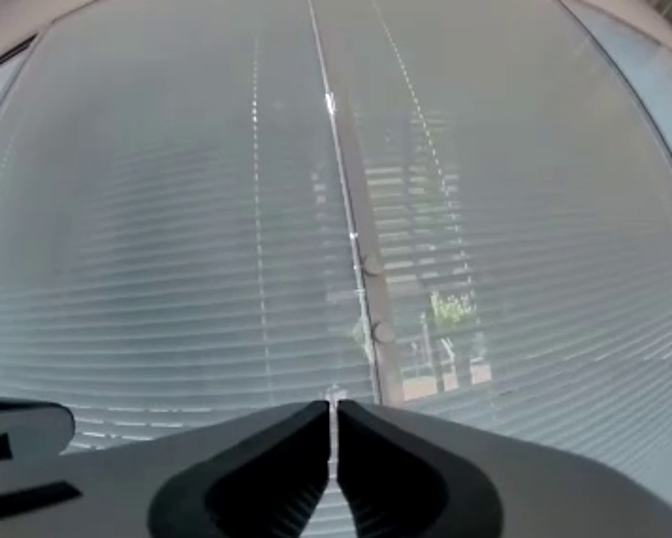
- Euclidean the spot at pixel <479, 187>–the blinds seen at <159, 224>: 63.1 centimetres
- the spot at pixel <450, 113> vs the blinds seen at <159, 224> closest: The blinds seen at <159, 224>
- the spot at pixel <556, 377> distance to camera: 44.4 centimetres
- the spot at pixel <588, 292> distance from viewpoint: 49.0 centimetres
